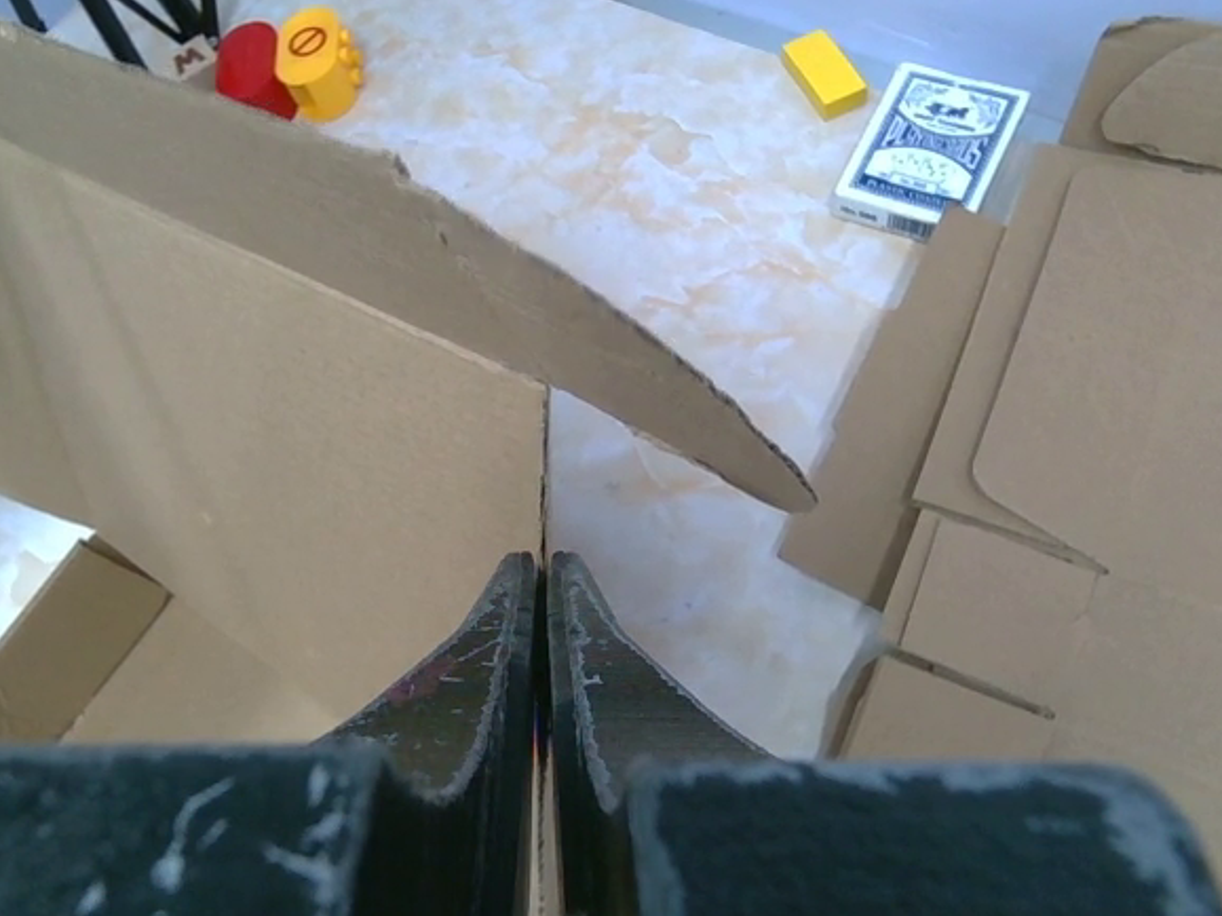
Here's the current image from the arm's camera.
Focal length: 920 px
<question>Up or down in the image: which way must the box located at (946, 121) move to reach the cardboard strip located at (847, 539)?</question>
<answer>down</answer>
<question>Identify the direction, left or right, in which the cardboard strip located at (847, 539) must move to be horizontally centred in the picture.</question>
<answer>left</answer>
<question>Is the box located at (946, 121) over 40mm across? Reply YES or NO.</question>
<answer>YES</answer>
